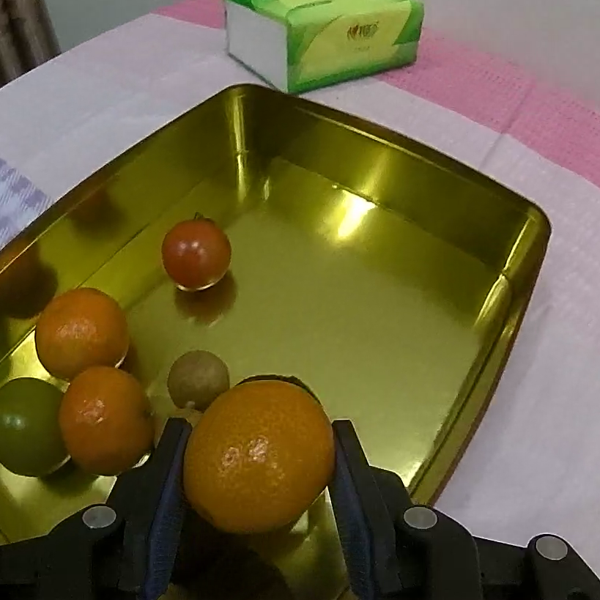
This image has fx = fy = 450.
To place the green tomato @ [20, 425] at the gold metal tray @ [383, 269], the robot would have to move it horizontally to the right in the image.
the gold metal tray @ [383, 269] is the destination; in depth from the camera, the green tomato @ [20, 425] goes farther
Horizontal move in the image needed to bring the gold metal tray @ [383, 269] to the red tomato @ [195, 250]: left.
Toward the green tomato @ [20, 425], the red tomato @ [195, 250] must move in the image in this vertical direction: down.
